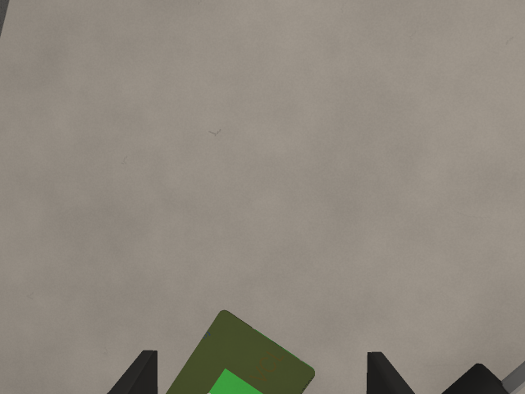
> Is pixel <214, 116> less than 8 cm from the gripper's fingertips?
No.
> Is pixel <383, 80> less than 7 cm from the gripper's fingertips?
No.
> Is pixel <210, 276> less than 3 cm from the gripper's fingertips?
No.
